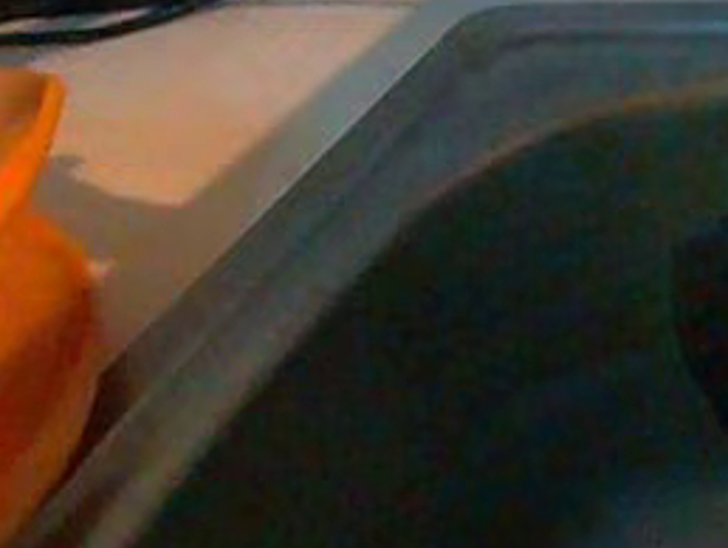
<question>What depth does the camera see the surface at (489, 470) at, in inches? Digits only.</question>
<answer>12.9</answer>
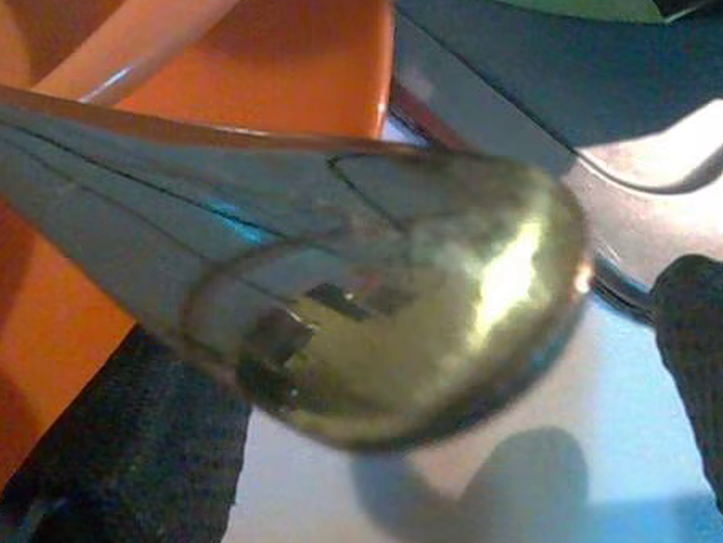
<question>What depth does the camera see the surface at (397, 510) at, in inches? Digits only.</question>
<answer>4.6</answer>
